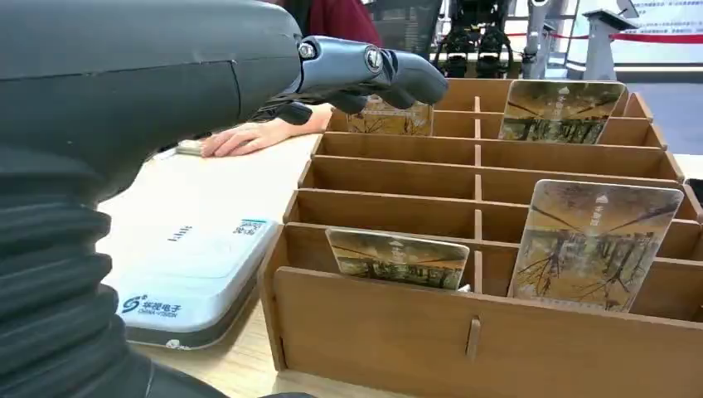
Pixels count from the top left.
Can you see whether the surface at <385, 271> or the surface at <435, 138> is farther from the camera?
Answer:
the surface at <435, 138>
Judging from the image, how far is the surface at <435, 138> from the surface at <355, 244>?
Answer:
4 inches
Which of the surface at <527, 88> and the surface at <357, 154> is at the front, depth-wise?
Answer:
the surface at <527, 88>
Estimate how far from the lens the surface at <469, 163> is.
Answer:
8 inches
Estimate the distance from the camera to the surface at <364, 269>.
Answer:
6 inches
Give the depth of the surface at <355, 244> relative to the camera.
Answer:
5 inches
How far is the surface at <469, 163> to the surface at <385, 271>?
Answer:
4 inches
